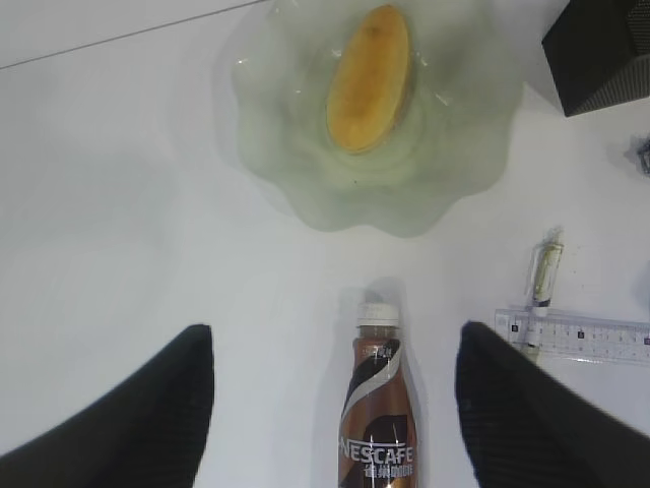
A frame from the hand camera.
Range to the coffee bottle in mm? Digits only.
353
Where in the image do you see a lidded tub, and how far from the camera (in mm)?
no lidded tub in this image
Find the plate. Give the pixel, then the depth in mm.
(306, 173), 412mm
